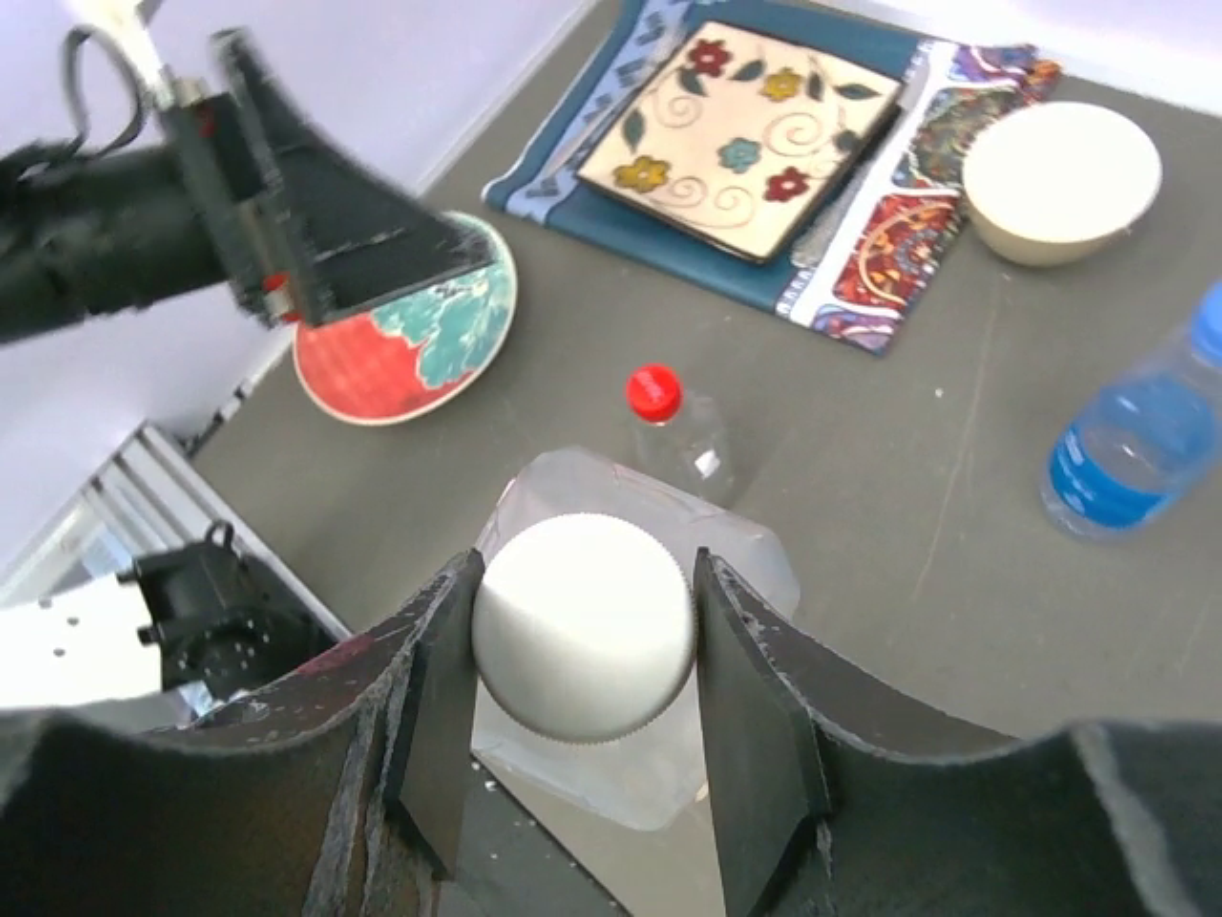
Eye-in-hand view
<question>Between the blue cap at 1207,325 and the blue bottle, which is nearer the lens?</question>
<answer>blue cap</answer>
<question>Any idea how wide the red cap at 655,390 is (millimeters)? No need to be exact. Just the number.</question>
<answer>30</answer>
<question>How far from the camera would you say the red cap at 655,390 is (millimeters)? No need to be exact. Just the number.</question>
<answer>407</answer>
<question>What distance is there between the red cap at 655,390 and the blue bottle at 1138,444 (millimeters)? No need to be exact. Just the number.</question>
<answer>234</answer>
